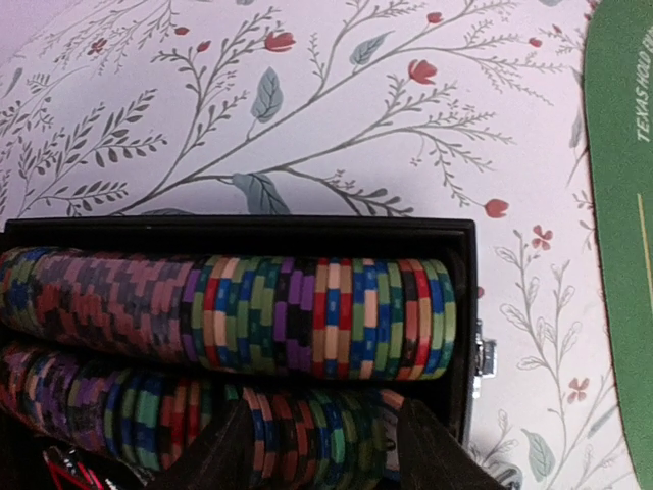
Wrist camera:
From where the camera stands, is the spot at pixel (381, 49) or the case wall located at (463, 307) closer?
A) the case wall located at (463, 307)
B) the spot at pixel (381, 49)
A
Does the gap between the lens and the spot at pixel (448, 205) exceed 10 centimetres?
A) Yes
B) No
A
